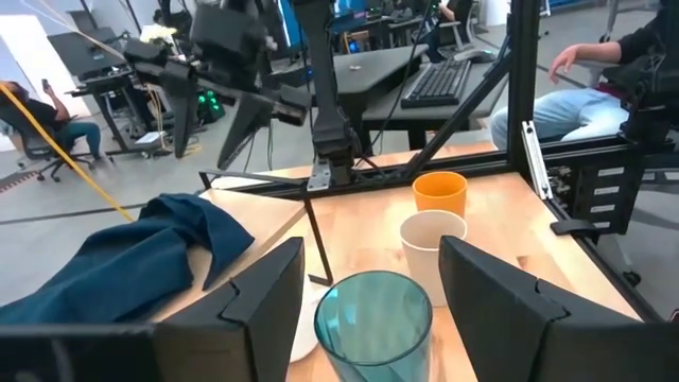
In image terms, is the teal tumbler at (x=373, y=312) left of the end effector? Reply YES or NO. NO
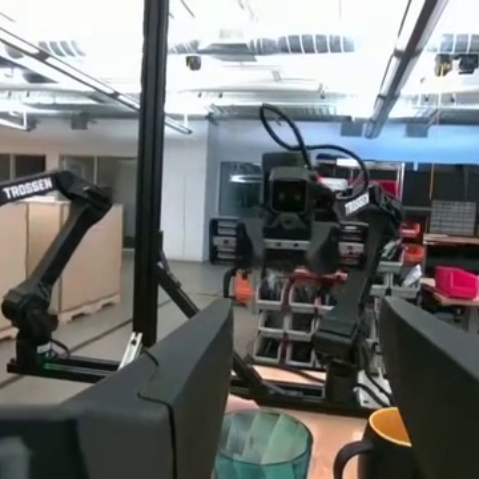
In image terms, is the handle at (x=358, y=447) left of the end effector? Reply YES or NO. NO
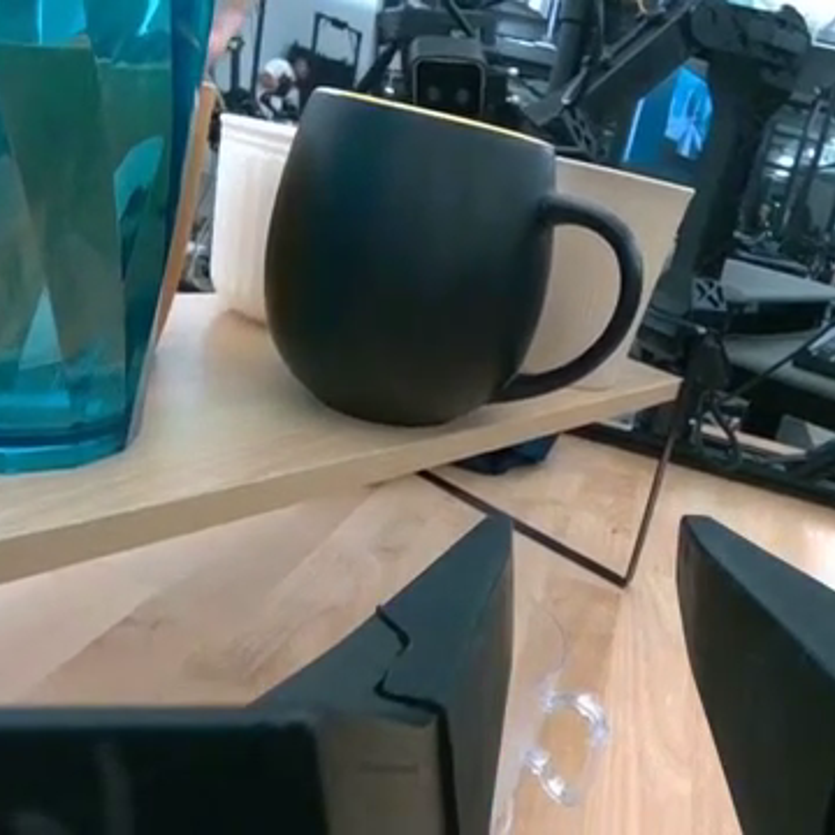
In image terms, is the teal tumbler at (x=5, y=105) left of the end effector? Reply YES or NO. YES
